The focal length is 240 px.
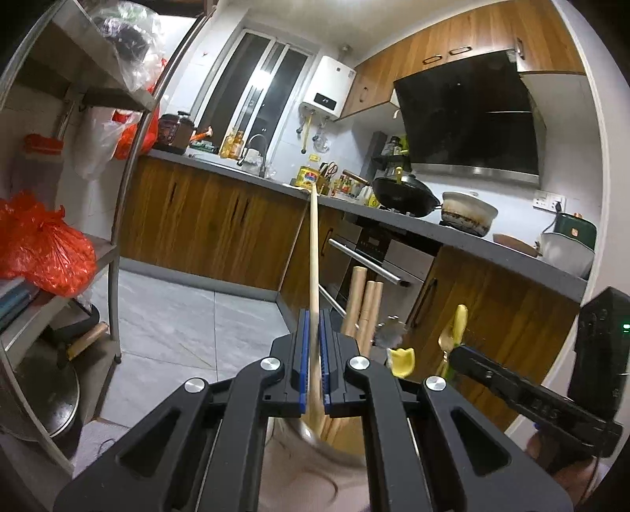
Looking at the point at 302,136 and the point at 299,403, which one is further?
the point at 302,136

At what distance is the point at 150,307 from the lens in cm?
106.3

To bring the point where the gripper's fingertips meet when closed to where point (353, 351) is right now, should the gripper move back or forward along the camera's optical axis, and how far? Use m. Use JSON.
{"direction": "back", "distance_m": 0.039}

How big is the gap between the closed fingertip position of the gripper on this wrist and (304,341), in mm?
33

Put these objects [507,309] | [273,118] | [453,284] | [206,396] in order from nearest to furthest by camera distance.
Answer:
[206,396]
[507,309]
[453,284]
[273,118]

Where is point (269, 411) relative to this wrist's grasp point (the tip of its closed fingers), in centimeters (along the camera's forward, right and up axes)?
(-6.5, -1.3, -1.4)

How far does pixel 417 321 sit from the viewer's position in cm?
61.9

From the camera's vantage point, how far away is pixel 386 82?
4.241 ft

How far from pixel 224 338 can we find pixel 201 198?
31.88 inches

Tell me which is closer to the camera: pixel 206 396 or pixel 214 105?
pixel 206 396

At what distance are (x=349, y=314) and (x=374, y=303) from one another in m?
0.018

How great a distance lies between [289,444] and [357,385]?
0.048 meters

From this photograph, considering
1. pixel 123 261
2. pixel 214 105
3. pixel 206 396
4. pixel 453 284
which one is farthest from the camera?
pixel 214 105

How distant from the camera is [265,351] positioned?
44.67 inches

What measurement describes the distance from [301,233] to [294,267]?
0.725ft

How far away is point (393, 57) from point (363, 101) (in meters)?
0.453

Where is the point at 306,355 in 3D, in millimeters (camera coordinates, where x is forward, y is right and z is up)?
(89, -2, -37)

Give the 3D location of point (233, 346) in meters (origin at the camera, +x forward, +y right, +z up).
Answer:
(1.079, -0.381, -0.425)

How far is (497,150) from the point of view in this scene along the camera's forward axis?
81.1 cm

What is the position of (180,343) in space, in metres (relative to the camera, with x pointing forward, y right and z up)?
(0.928, -0.591, -0.380)

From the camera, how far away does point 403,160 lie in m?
1.515

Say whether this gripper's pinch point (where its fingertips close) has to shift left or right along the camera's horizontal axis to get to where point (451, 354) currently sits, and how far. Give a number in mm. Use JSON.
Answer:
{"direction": "right", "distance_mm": 110}

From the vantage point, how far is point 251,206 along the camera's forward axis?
4.708 ft

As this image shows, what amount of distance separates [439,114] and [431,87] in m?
0.170

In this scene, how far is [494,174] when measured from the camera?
0.893 meters

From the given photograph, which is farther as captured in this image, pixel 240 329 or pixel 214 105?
pixel 214 105

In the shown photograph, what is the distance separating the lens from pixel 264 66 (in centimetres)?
170.0
